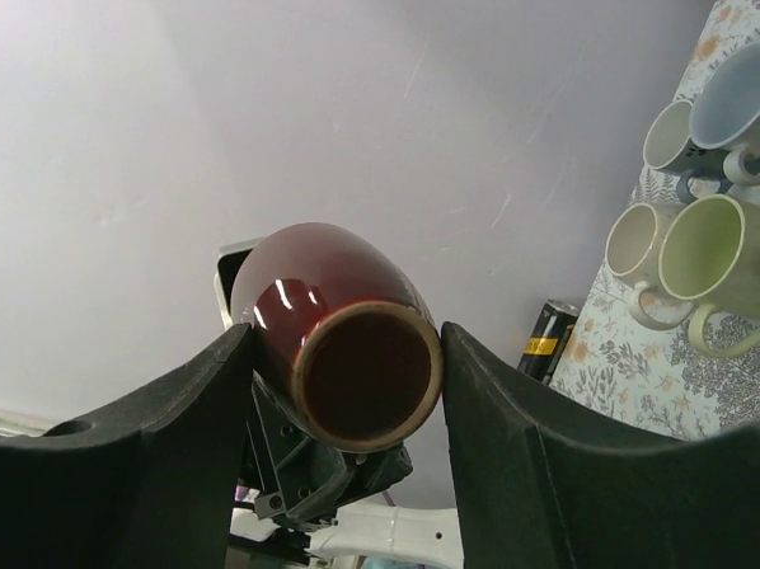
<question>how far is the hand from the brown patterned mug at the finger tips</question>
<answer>About 23 millimeters.</answer>
